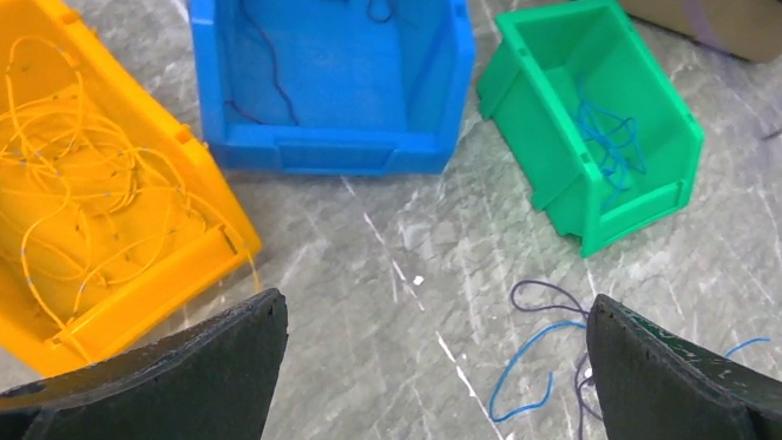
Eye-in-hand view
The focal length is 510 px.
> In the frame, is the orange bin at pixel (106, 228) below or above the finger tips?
Above.
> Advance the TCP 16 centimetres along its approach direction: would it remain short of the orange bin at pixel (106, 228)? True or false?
False.
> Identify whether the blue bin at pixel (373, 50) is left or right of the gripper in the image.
left
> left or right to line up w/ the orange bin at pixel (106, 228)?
left
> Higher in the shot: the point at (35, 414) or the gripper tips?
The gripper tips.
